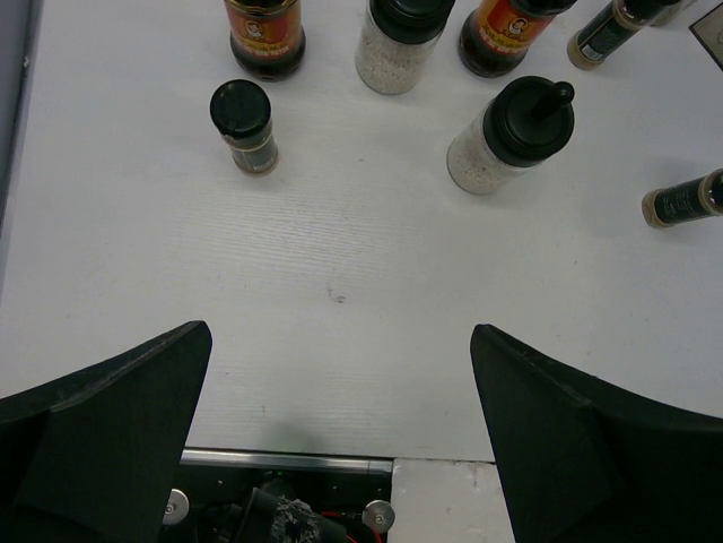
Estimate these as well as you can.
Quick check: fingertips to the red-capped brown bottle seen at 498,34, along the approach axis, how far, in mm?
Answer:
307 millimeters from the fingertips.
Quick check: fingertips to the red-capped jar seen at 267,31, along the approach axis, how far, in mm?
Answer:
264 millimeters from the fingertips.
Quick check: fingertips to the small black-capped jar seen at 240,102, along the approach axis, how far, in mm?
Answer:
194 millimeters from the fingertips.
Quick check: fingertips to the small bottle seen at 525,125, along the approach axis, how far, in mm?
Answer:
198 millimeters from the fingertips.
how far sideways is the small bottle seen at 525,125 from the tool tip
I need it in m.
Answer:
For the small bottle seen at 525,125: 0.123 meters right.
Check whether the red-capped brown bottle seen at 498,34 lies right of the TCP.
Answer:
yes
